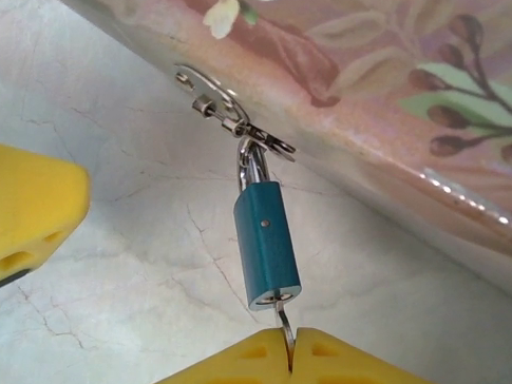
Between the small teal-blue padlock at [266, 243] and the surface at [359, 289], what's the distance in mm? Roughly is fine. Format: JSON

{"result_mm": 58}

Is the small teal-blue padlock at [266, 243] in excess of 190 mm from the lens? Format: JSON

{"result": false}

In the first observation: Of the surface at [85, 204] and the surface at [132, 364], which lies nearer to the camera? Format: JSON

{"result": "surface at [85, 204]"}

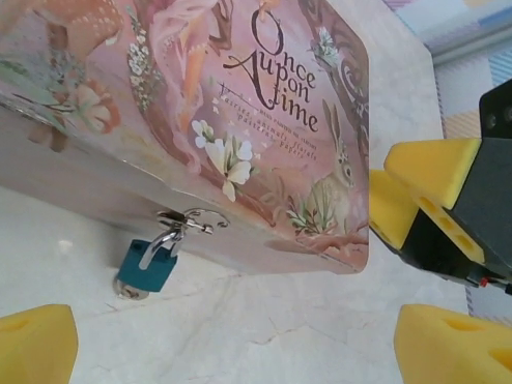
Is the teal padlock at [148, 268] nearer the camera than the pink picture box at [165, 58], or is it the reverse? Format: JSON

{"result": "pink picture box"}

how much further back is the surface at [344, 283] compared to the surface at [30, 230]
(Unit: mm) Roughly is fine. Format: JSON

{"result_mm": 197}

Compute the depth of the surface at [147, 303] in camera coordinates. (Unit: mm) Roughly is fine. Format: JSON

{"result_mm": 231}

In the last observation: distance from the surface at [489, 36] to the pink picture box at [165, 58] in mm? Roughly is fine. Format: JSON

{"result_mm": 744}

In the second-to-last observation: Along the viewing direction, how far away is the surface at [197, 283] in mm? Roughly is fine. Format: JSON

{"result_mm": 166}

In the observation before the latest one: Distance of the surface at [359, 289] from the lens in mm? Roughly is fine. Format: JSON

{"result_mm": 133}

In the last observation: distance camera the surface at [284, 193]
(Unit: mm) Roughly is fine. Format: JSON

{"result_mm": 200}

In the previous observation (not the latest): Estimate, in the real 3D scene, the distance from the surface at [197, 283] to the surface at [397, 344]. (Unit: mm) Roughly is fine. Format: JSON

{"result_mm": 80}

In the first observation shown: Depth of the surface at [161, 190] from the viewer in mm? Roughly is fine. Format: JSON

{"result_mm": 193}

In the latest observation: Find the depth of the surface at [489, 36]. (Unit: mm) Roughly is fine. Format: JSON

{"result_mm": 716}

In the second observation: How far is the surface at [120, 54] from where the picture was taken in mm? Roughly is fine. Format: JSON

{"result_mm": 145}

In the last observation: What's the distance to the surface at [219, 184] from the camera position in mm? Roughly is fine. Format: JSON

{"result_mm": 170}

